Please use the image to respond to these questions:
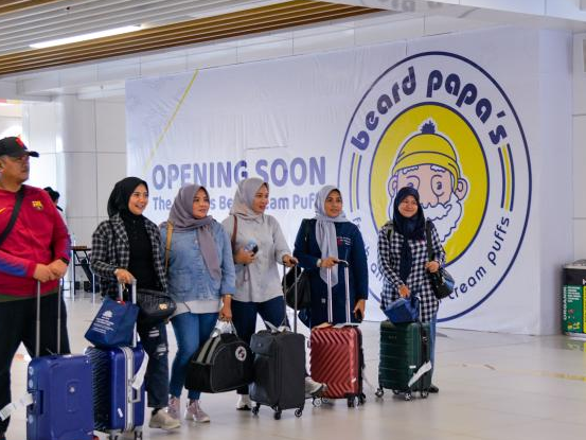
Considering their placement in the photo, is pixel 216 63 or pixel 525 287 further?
pixel 216 63

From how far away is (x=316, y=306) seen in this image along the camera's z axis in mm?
8017

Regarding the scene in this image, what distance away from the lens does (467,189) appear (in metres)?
12.7

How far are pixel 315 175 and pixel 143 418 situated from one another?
8.39 meters

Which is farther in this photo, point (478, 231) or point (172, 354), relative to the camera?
point (478, 231)

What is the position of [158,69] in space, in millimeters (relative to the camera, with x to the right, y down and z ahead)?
(-2061, -2315, 17703)

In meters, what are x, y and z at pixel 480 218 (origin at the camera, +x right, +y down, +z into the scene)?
(2.09, -0.01, 12.52)

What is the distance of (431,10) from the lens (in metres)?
11.0

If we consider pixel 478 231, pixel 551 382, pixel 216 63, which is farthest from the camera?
pixel 216 63

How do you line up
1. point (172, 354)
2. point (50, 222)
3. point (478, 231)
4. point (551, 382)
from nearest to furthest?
point (50, 222) < point (551, 382) < point (172, 354) < point (478, 231)

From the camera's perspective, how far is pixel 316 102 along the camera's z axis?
14.7m

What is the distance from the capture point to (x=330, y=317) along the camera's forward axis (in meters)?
7.96

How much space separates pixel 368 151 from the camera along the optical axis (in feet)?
45.7

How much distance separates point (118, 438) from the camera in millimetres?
6607

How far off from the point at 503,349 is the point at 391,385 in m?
3.10

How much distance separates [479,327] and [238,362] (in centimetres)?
600

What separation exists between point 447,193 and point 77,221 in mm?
9838

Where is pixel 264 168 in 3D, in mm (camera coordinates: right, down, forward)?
(-390, -715, 15722)

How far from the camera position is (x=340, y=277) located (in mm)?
8109

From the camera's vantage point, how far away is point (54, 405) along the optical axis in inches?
244

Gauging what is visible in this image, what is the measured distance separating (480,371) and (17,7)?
23.1 feet

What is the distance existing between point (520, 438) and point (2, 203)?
10.5ft

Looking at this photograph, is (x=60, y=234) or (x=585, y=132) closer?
(x=60, y=234)
